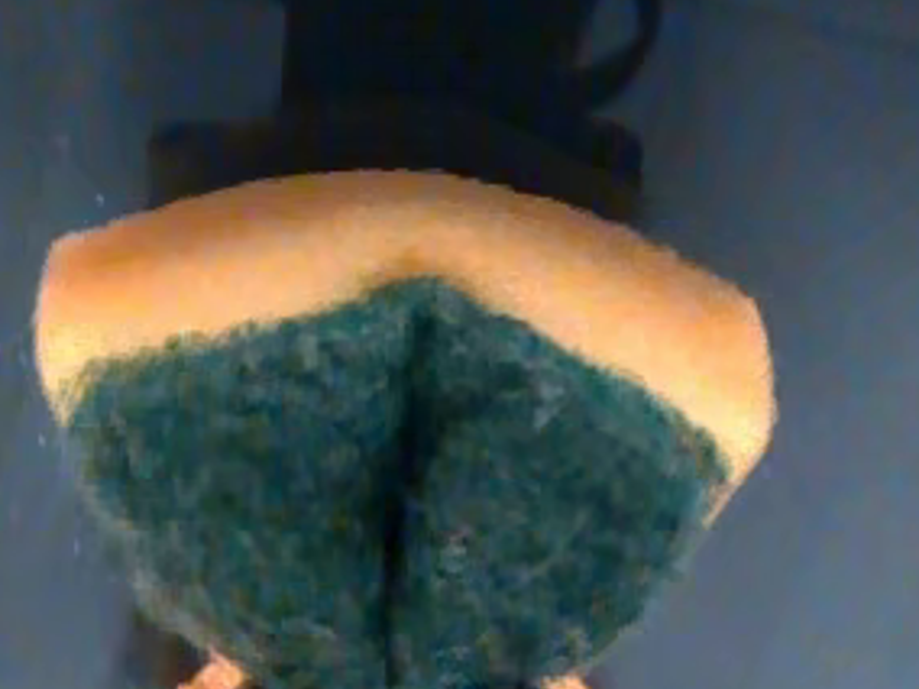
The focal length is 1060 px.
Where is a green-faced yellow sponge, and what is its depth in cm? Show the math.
Position in the image: (409, 393)
Edge pixels: (79, 237), (611, 639)
Size in pixels = sqrt((611 - 79)^2 + (639 - 237)^2) = 667 px
Real size: about 5.3 cm
Depth = focal length * real size / size in pixels = 1060 * 5.3 / 667 = 8.4 cm
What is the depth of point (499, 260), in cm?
8.2
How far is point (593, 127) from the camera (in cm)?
10.4
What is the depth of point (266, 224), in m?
0.08
